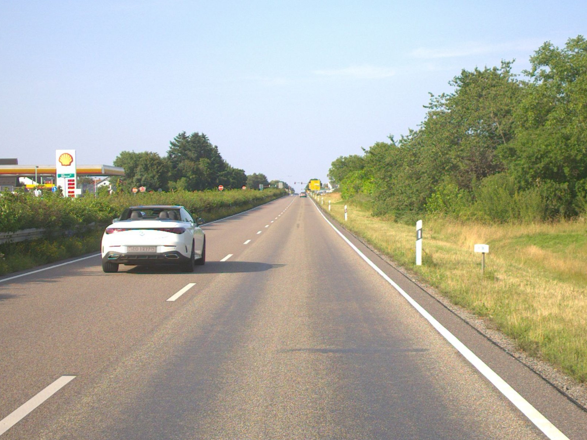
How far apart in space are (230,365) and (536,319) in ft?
19.6

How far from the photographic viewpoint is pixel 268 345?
13.1 m

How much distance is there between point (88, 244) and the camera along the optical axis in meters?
33.4

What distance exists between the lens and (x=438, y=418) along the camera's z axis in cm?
881

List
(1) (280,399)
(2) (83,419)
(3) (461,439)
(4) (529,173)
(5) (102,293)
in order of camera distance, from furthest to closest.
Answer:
(4) (529,173) > (5) (102,293) > (1) (280,399) > (2) (83,419) > (3) (461,439)

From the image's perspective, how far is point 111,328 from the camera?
48.7 ft

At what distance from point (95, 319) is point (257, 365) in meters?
4.79

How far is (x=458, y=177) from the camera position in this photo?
77258mm

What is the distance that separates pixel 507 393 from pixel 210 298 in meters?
9.83

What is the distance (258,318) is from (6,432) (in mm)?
7982

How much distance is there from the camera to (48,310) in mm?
17178

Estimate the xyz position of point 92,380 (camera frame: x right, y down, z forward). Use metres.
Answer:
(-1.67, 1.33, 10.56)

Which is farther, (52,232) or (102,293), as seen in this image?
(52,232)

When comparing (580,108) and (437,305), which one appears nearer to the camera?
(437,305)

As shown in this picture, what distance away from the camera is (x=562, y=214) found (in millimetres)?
67381

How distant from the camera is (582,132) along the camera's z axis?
2663 inches

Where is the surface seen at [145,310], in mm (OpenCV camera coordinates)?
(-1997, 1220, 17092)

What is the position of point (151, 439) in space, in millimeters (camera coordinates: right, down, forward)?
(-904, 1386, 8053)

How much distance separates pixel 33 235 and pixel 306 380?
20.7 metres

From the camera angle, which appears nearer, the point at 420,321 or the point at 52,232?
the point at 420,321

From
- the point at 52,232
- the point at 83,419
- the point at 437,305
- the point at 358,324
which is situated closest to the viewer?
the point at 83,419

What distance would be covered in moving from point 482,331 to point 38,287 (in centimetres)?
964

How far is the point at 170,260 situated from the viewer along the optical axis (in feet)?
79.1
